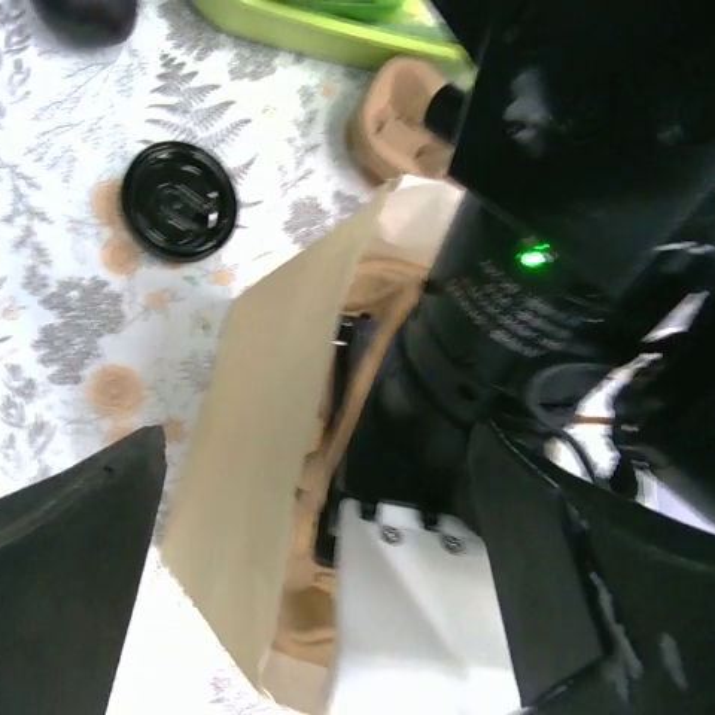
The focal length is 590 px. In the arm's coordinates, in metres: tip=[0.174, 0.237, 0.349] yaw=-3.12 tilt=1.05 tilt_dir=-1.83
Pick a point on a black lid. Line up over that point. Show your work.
Black lid: at (179, 200)
Going straight down, the gripper lands at: (137, 432)
Offset right in the image ~ 0.021 m
Offset up in the image ~ 0.179 m
Image right, in the arm's axes = (cos(yaw), sin(yaw)) = (cos(-3.12), sin(-3.12)) = (-1.000, -0.022)
Image up, in the arm's axes = (-sin(yaw), cos(yaw)) = (0.022, -1.000)
Move = offset right * image right + offset up * image up = 0.021 * (-1.000, -0.022) + 0.179 * (0.022, -1.000) = (-0.017, -0.179) m
Goal = tip + move = (0.174, 0.237) + (-0.017, -0.179) = (0.157, 0.058) m
Length of the move = sqrt((-0.017)**2 + (-0.179)**2) = 0.180 m
Lined up already (within 0.02 m)? 0.180 >= 0.02, so no
